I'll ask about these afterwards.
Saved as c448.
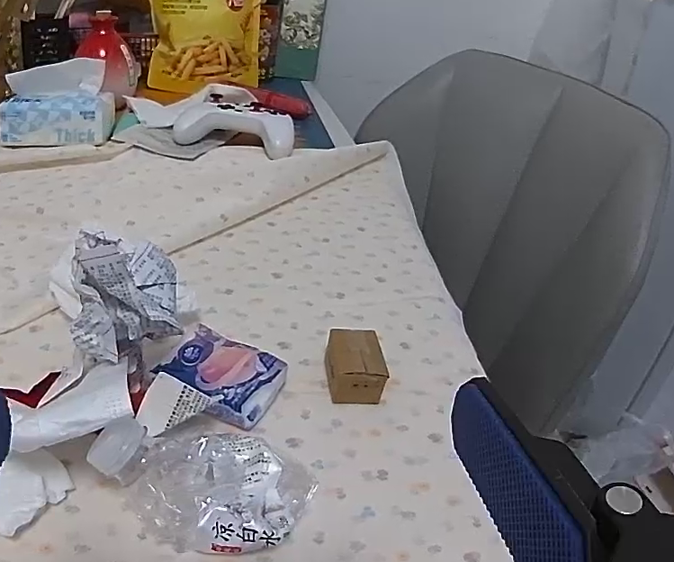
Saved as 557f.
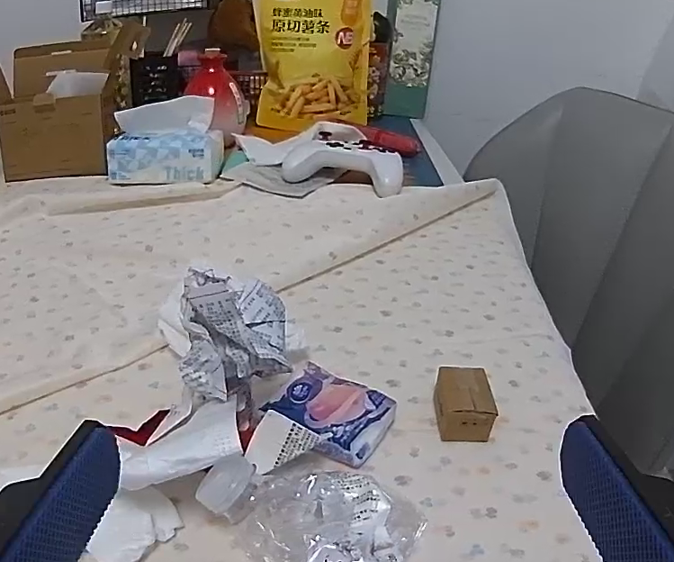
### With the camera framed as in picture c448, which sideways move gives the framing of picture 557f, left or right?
left

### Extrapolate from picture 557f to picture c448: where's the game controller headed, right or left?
left

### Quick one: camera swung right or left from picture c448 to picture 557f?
left

